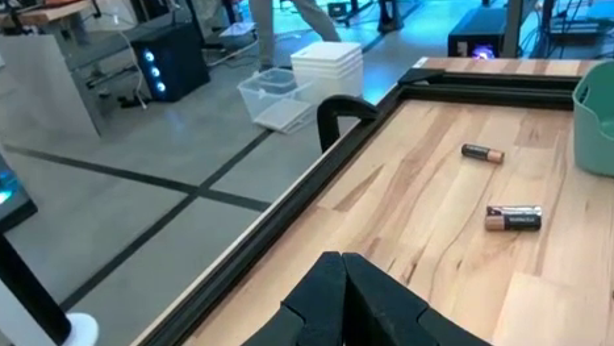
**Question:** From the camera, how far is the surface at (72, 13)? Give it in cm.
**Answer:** 291.3 centimeters

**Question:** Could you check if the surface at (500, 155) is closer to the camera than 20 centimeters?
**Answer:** nope

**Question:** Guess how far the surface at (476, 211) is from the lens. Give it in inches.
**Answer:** 17.2 inches

